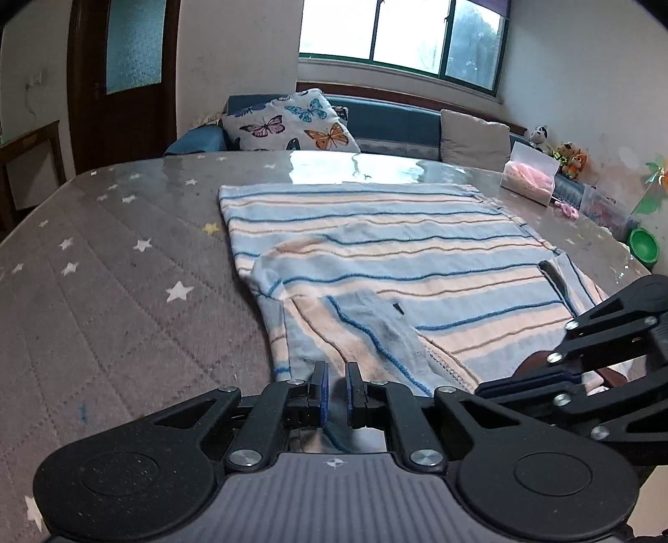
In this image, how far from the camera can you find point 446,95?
7.558ft

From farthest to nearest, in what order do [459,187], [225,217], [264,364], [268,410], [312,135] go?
[312,135]
[459,187]
[225,217]
[264,364]
[268,410]

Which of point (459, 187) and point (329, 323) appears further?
point (459, 187)

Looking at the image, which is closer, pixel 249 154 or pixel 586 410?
pixel 586 410

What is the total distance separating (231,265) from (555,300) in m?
0.327

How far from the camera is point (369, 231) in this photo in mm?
336

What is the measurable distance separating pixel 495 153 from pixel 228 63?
1892 millimetres

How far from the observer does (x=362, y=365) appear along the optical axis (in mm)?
177

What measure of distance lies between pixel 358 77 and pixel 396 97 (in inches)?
15.81

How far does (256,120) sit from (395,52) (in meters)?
1.746

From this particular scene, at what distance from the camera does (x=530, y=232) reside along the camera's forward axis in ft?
1.278

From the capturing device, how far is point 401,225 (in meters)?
0.359

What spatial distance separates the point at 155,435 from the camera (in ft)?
0.203

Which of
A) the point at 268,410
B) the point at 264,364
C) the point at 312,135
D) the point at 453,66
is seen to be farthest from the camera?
the point at 453,66

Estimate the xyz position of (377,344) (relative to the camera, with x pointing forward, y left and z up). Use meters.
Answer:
(0.187, -0.024, -0.031)

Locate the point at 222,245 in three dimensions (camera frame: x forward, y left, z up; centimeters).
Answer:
(28.9, 11.3, 4.8)

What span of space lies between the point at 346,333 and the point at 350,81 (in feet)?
8.578

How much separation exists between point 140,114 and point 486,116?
9.500ft

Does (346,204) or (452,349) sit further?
(346,204)

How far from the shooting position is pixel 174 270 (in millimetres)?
249

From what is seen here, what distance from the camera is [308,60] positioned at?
195.0cm

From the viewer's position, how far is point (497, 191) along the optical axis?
56.1 centimetres

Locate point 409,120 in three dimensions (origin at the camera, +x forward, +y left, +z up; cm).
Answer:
(178.1, -47.3, 114.1)
